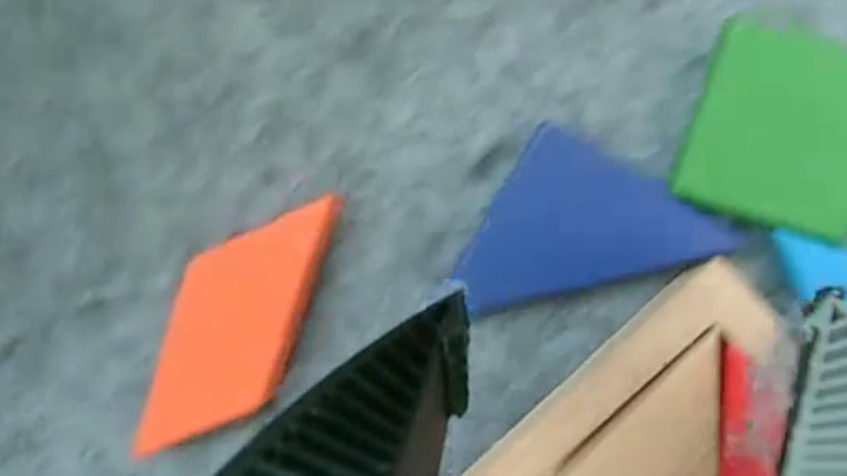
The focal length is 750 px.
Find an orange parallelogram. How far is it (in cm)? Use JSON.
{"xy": [241, 324], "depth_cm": 15.9}
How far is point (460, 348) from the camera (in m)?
0.121
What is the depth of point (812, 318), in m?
0.112
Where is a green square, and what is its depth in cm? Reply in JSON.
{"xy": [791, 127], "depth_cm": 14.1}
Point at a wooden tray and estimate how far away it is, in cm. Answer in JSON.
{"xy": [632, 381], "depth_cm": 15.5}
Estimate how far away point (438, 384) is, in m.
0.114
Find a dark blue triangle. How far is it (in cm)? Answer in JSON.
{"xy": [582, 224], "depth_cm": 14.9}
